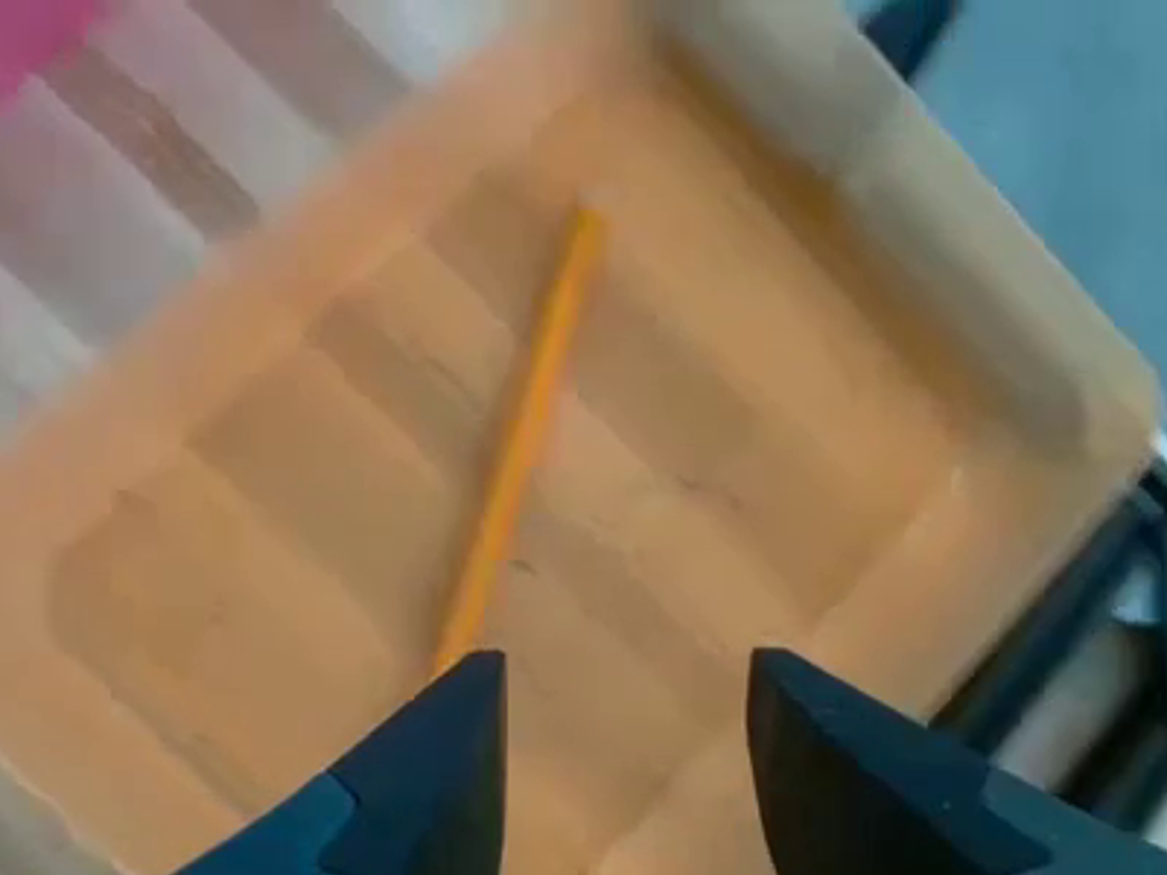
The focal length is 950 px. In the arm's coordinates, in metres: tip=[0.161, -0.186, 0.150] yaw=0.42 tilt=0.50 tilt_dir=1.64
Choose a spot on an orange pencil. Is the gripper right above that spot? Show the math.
Orange pencil: at (520, 441)
Spot straight below the gripper: (481, 653)
Gap right in the picture ≈ 0.010 m
Gap up in the picture ≈ 0.059 m
Picture right, in the arm's axes = (cos(yaw), sin(yaw)) = (cos(0.42), sin(0.42)) = (0.913, 0.408)
Picture up, in the arm's axes = (-sin(yaw), cos(yaw)) = (-0.408, 0.913)
Move = gap right × picture right + gap up × picture up = 0.010 × (0.913, 0.408) + 0.059 × (-0.408, 0.913) = (-0.015, 0.058) m
Goal = tip + move = (0.161, -0.186) + (-0.015, 0.058) = (0.146, -0.128) m
Length of the move = √((-0.015)² + 0.058²) = 0.060 m
Lined up (within 0.02 m)? 0.060 ≥ 0.02, so no
